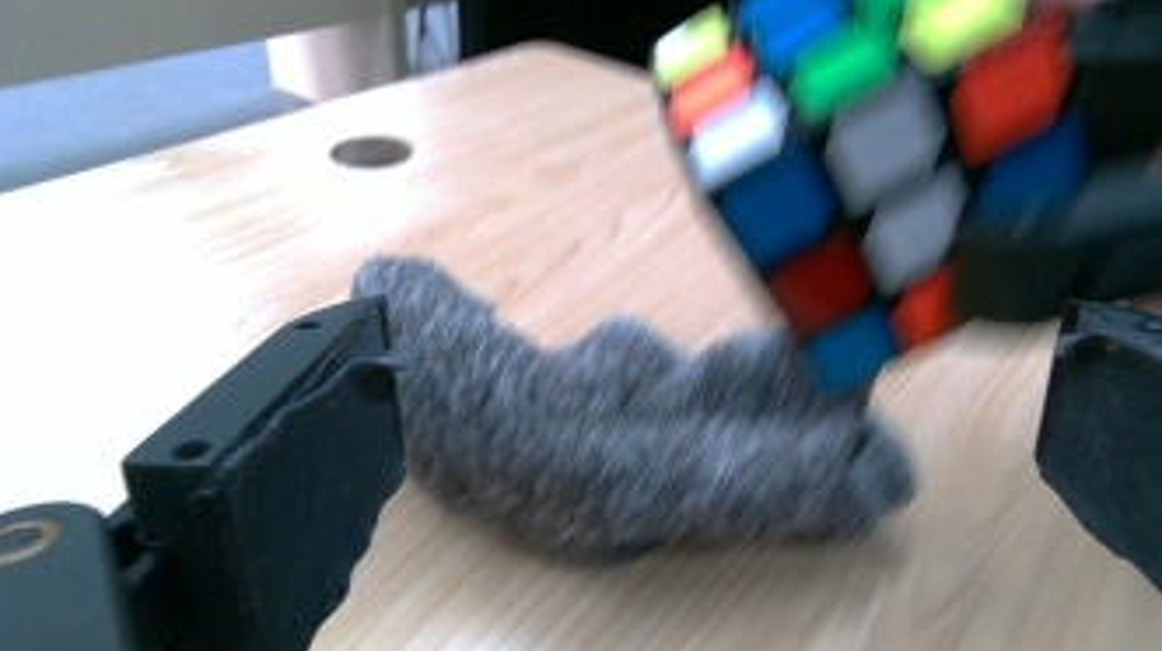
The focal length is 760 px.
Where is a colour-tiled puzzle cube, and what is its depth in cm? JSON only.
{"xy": [862, 85], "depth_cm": 11.5}
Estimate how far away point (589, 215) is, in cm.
42.9
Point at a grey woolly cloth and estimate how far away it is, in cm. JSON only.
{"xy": [621, 446], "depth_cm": 21.1}
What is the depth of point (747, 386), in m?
0.245
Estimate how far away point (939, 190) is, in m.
0.122
